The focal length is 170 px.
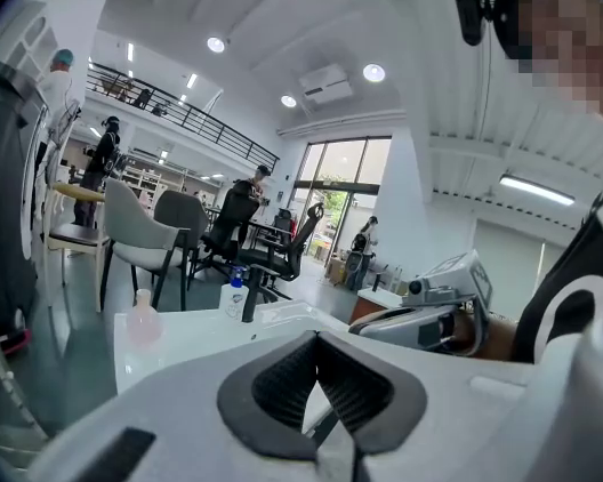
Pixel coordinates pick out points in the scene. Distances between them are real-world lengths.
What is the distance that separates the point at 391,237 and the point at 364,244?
72.5 centimetres

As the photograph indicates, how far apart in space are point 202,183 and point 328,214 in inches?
193.58

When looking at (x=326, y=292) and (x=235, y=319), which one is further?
(x=326, y=292)

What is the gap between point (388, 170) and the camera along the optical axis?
4.13 meters

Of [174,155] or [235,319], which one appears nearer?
[235,319]

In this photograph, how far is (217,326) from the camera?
430 mm

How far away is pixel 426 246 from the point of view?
3.31 meters

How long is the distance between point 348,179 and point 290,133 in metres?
3.22

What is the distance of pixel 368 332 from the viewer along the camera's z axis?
0.387 feet

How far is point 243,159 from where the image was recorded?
233.86 inches

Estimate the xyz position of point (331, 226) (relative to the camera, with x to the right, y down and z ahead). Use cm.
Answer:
(98.4, -47.3, 555.7)

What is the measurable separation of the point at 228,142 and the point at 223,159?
0.70m

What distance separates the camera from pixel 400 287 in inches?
137.57

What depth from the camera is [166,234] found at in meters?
0.72

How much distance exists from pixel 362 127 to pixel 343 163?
4.448ft

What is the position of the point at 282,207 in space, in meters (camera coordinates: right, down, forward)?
(-0.739, -1.314, 6.664)

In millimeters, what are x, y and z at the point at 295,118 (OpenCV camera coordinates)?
(-323, -5022, 6268)

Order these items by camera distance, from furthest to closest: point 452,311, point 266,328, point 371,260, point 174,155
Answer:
point 174,155 → point 371,260 → point 266,328 → point 452,311

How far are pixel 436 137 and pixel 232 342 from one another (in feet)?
9.53

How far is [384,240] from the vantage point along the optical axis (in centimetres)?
394.7

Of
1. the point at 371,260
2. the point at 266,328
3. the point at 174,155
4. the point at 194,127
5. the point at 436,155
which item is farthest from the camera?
the point at 174,155

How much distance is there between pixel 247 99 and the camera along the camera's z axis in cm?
519.8

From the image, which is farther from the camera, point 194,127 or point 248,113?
point 248,113
